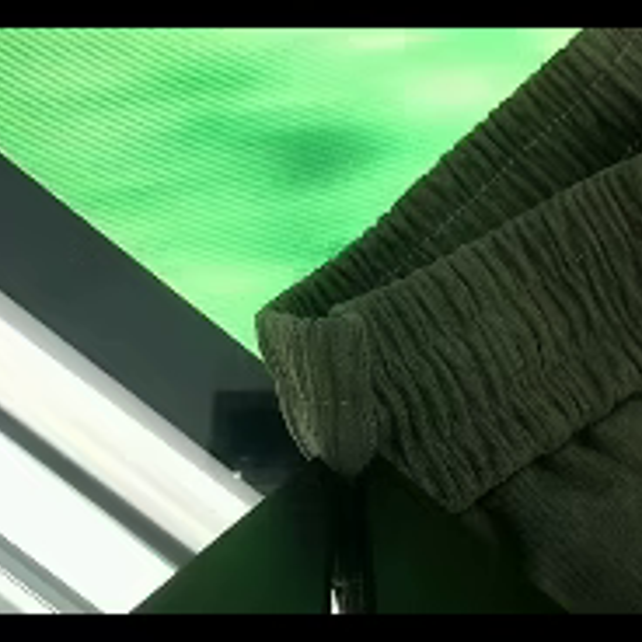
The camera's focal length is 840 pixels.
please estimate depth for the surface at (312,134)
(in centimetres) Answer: 23.5 cm.
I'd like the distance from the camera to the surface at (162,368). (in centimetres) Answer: 24.5 cm.
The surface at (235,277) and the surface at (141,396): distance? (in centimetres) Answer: 4.5 cm.
